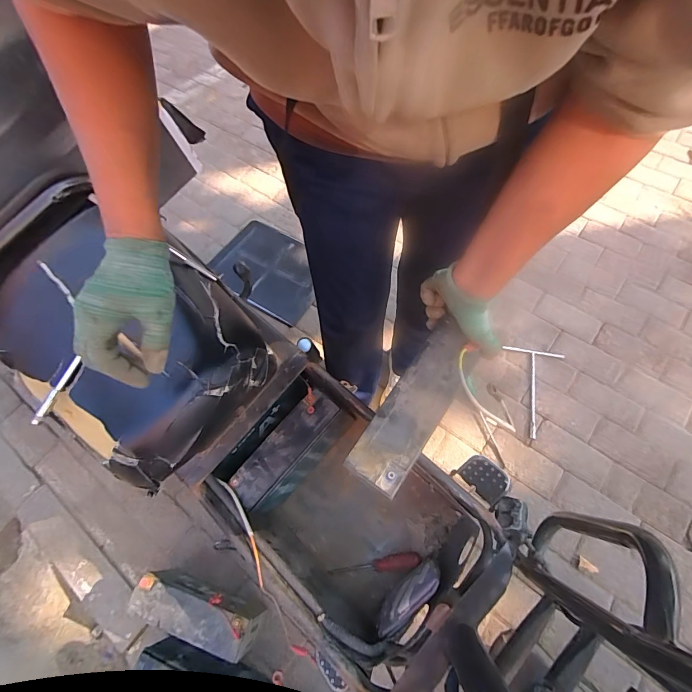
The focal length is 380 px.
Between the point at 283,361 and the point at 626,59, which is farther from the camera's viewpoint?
the point at 283,361

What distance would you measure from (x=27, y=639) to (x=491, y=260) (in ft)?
4.250

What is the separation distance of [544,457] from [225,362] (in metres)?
0.936

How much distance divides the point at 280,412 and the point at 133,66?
0.667 m

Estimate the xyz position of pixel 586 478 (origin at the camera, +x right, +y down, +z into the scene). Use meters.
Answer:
(0.636, 0.350, 1.000)

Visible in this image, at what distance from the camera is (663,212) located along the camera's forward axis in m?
1.420

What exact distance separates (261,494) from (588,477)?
855 millimetres

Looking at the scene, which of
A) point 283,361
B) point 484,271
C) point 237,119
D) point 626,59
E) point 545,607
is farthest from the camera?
point 237,119

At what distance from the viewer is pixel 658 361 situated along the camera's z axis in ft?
3.780

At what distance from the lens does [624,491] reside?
97.8cm

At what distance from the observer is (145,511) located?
3.283ft

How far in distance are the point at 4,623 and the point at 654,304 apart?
6.682ft

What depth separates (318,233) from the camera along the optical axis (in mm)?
604

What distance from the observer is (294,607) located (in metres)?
0.591

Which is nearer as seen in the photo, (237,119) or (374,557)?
(374,557)

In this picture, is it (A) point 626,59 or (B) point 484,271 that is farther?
(B) point 484,271

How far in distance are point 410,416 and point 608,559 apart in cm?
80.8

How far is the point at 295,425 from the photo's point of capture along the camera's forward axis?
0.733 m

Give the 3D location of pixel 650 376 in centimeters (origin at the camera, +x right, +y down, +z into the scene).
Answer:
(91.6, 9.2, 113.5)

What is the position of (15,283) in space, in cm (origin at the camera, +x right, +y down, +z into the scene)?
(-45.9, -8.7, 52.5)

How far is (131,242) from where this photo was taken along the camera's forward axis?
34.2 cm

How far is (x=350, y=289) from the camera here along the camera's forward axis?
2.176ft

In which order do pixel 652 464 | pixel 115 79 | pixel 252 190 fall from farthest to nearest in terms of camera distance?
pixel 252 190 → pixel 652 464 → pixel 115 79
